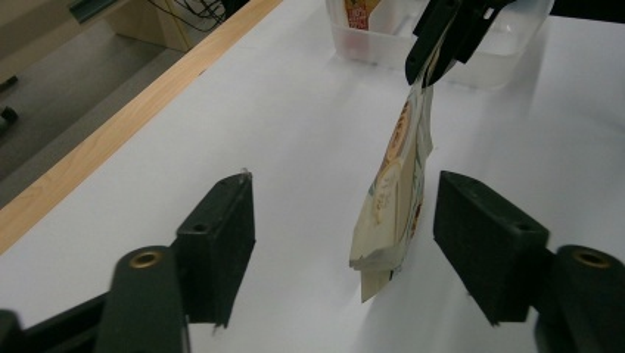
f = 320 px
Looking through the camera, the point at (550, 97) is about 341mm away.
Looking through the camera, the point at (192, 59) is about 506mm away.
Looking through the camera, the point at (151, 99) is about 459mm away.
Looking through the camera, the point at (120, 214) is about 324mm away.
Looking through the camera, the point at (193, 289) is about 70mm away.
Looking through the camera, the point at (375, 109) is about 363mm away.
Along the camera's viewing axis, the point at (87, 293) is 278mm out.
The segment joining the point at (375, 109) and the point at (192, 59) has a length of 318mm.
